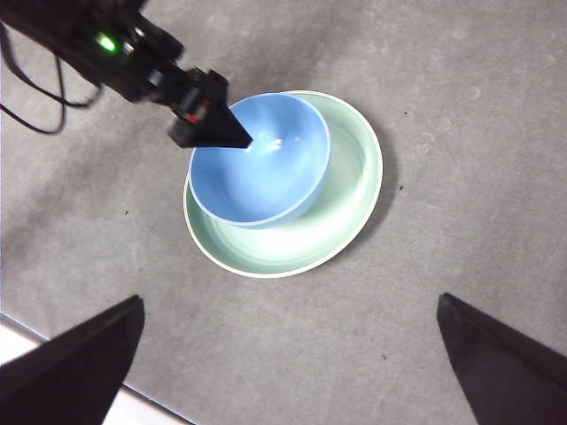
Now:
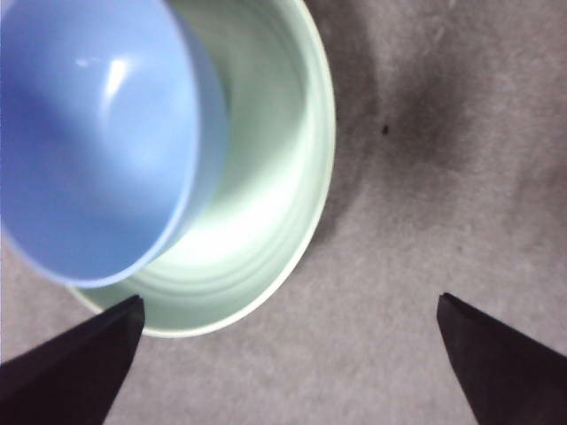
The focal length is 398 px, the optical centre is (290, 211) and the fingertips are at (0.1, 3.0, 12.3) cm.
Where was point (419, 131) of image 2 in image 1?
[417, 188]
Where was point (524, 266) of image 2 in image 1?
[469, 248]
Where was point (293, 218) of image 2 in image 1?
[349, 225]
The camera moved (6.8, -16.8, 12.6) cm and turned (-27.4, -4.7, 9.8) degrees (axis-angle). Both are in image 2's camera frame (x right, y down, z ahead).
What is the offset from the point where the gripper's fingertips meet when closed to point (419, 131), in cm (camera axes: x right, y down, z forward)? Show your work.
In image 1: (417, 188)
Lens distortion: small
Without the rotation = (417, 188) rotated by (27.4, 4.7, -9.8) degrees = (455, -61)
Parallax in y = -61 - 131 = -192 px
Pixels from centre = -61 - 211 = -272 px
Depth = (focal length * move down - pixels from centre * move ahead) / parallax = (398 * (-16.8) - (-272) * 12.6) / (-192) = (-6686.4 - (-3427.2)) / (-192) = -3259.2 / (-192) = 17.0 cm
Right of the camera = (x - centre x) * depth / focal length = (419 - 290) * 17.0 / 398 = 5.5 cm
Down from the camera = (y - centre y) * depth / focal length = (131 - 211) * 17.0 / 398 = -3.4 cm
From the fingertips = (right, down, depth) - fingertips = (5.5, -3.4, 17.0) - (0.1, 3.0, 12.3) = (5.4, -6.4, 4.7) cm
If I closed now, would that point be between the fingertips? no
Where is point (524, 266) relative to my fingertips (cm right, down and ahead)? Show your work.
In image 1: (469, 248)
Lens distortion: small
Without the rotation = (469, 248) rotated by (27.4, 4.7, -9.8) degrees = (517, 7)
Parallax in y = 7 - 266 = -259 px
Pixels from centre = 7 - 211 = -204 px
Depth = (focal length * move down - pixels from centre * move ahead) / parallax = (398 * (-16.8) - (-204) * 12.6) / (-259) = (-6686.4 - (-2570.4)) / (-259) = -4116 / (-259) = 15.9 cm
Right of the camera = (x - centre x) * depth / focal length = (524 - 290) * 15.9 / 398 = 9.3 cm
Down from the camera = (y - centre y) * depth / focal length = (266 - 211) * 15.9 / 398 = 2.2 cm
From the fingertips = (right, down, depth) - fingertips = (9.3, 2.2, 15.9) - (0.1, 3.0, 12.3) = (9.2, -0.8, 3.6) cm
If I closed now, would that point be between the fingertips? no
